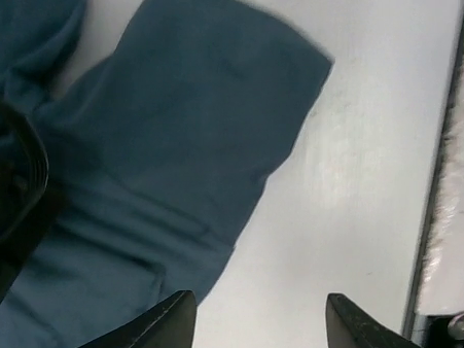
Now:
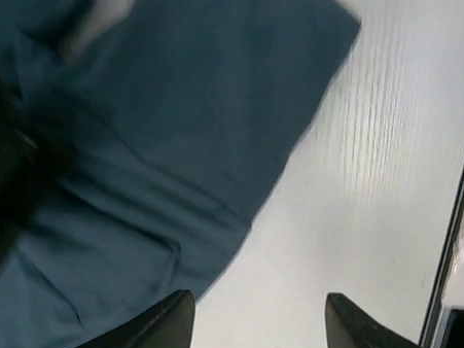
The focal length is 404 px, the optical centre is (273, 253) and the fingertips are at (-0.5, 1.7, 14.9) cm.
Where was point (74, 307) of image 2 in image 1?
[58, 335]
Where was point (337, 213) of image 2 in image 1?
[313, 231]
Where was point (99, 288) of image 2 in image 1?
[83, 315]
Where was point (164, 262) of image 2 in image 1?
[149, 284]
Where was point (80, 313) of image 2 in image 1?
[64, 341]
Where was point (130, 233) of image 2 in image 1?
[115, 258]
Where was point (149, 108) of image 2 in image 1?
[134, 139]
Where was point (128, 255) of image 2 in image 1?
[113, 280]
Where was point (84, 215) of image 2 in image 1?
[70, 244]
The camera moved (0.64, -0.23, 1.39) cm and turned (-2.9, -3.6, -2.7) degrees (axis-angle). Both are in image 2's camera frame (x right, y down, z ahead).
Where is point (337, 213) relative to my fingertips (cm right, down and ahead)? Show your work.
Match in image 1: (313, 231)
Lens distortion: small
With the camera's turn undone = (313, 231) rotated by (2.9, 3.6, 2.7) degrees = (341, 213)
Shift in x = 341 - 337 = 4 px, too small to triangulate
Depth ≈ 33.7 cm
Right of the camera = (x - centre x) * depth / focal length = (337 - 273) * 33.7 / 404 = 5.3 cm
Down from the camera = (y - centre y) * depth / focal length = (213 - 253) * 33.7 / 404 = -3.3 cm
From the fingertips = (right, down, depth) - fingertips = (5.3, -3.3, 33.7) - (-0.5, 1.7, 14.9) = (5.8, -5.0, 18.8) cm
Between the fingers? no
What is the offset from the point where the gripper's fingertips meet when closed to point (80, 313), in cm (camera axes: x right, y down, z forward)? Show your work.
Match in image 1: (64, 341)
Lens distortion: small
With the camera's turn undone = (64, 341) rotated by (2.9, 3.6, 2.7) degrees = (94, 309)
Shift in x = 94 - 80 = 14 px
Pixels from centre = 94 - 273 = -179 px
Depth = (focal length * move right - pixels from centre * move ahead) / shift = (404 * 0.64 - (-179) * 1.39) / 14 = (258.56 - (-248.81)) / 14 = 507.37 / 14 = 36.2 cm
Right of the camera ≈ -17.5 cm
Down from the camera ≈ 5.4 cm
From the fingertips = (right, down, depth) - fingertips = (-17.5, 5.4, 36.2) - (-0.5, 1.7, 14.9) = (-17.0, 3.7, 21.3) cm
Between the fingers? no
